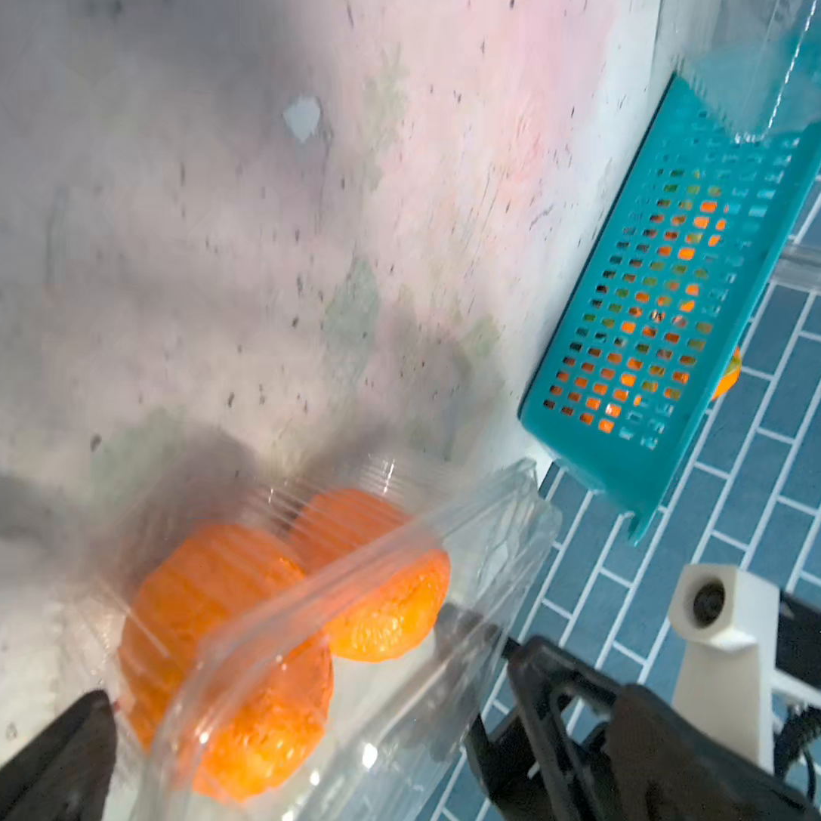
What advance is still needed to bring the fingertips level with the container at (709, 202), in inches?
Around 11.3in
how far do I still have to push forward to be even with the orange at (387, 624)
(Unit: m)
Around 0.054m
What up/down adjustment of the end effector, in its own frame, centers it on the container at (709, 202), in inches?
Up 1.9in
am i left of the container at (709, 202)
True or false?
True
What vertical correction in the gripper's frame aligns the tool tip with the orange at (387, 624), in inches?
Down 1.8in
